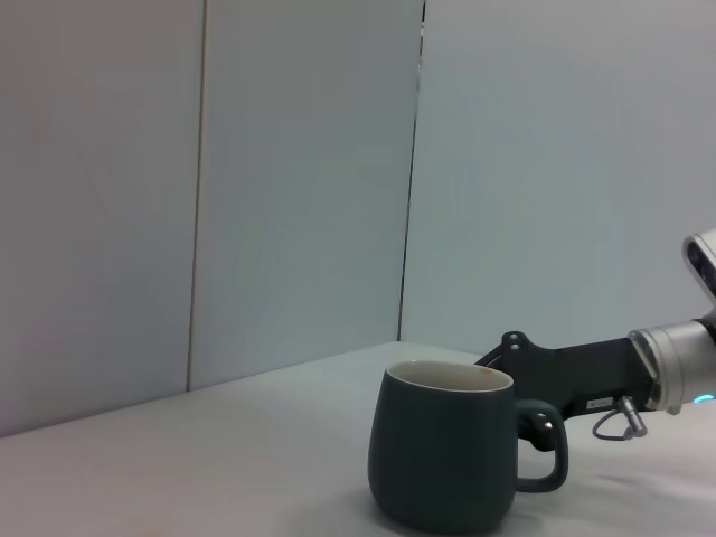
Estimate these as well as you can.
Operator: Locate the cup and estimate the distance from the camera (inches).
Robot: 442,459, 15.6 inches
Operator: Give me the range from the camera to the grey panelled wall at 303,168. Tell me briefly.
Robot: It's about 30.0 inches away.
